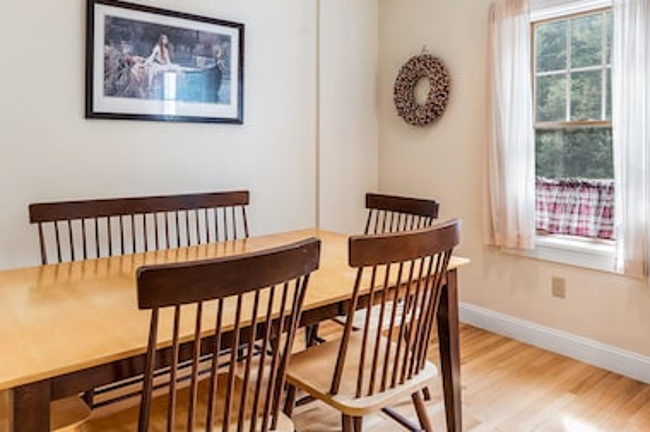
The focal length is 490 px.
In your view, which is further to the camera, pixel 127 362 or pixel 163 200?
pixel 163 200

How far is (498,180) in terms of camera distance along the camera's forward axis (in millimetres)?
3152

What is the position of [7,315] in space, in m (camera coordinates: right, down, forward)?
(-0.92, 0.28, 1.47)

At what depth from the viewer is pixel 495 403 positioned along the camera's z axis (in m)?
2.56

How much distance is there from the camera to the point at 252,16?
3290 millimetres

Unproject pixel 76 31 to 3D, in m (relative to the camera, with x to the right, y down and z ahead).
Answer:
(-1.37, -1.02, 2.61)

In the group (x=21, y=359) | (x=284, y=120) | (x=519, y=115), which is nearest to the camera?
(x=21, y=359)

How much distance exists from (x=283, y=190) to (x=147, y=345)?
8.08 ft

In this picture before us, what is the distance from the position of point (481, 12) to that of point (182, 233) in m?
2.45

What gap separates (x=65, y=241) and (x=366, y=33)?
2698 mm

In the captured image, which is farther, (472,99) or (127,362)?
(472,99)

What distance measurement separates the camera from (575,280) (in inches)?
118

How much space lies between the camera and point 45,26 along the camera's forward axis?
2.51 meters

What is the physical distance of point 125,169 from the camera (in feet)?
9.45

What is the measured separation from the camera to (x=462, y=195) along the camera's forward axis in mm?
3515

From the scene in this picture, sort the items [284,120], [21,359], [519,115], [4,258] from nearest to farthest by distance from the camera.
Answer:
[21,359] < [4,258] < [519,115] < [284,120]

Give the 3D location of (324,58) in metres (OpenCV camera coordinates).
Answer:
(-0.01, -1.22, 3.69)

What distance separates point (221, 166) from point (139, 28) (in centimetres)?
99

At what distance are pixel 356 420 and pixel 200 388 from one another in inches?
23.0

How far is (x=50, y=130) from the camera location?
2.60 metres

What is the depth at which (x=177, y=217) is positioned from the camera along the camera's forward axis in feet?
8.87

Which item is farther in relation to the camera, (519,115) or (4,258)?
(519,115)

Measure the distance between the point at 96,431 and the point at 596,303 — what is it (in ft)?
8.65
